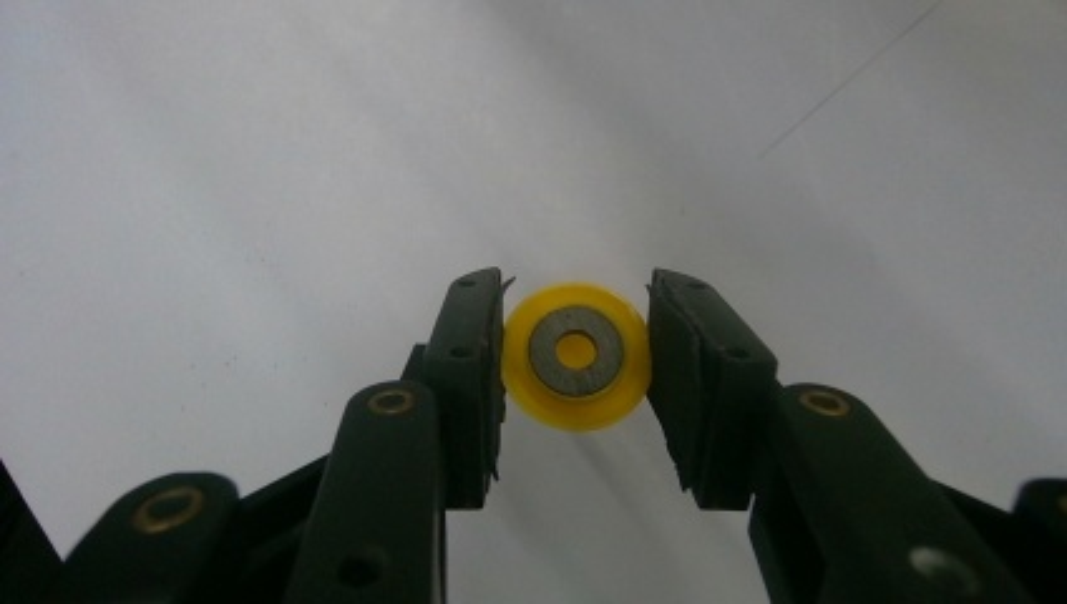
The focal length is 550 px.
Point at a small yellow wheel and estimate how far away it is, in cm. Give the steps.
Position in the image: (575, 366)
Edge pixels: (576, 283), (576, 429)
Span in the image = 429 - 283 = 146 px
Physical span: about 2.6 cm
Distance from the camera = focal length * physical span / span in the image = 550 * 2.6 / 146 = 9.8 cm
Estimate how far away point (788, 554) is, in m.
0.064
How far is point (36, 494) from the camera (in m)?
0.139
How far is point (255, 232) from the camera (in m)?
0.155
